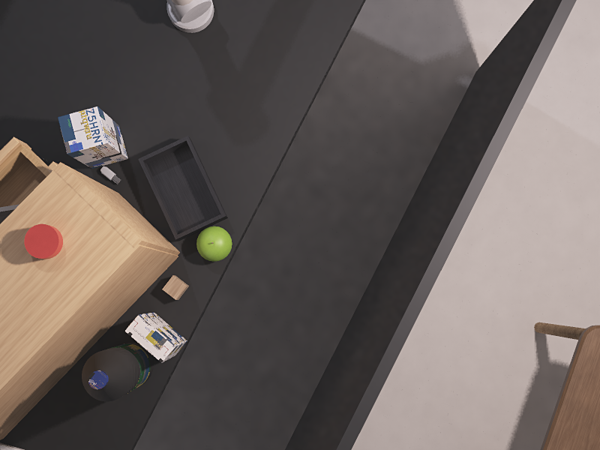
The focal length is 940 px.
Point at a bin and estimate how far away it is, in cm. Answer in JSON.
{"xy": [183, 188], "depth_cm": 187.7}
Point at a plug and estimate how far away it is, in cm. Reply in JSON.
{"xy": [109, 175], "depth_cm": 186.9}
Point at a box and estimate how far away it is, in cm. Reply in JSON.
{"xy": [92, 137], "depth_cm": 168.1}
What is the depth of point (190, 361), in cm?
250.2
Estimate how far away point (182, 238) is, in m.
1.862
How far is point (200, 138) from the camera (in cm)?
188.7
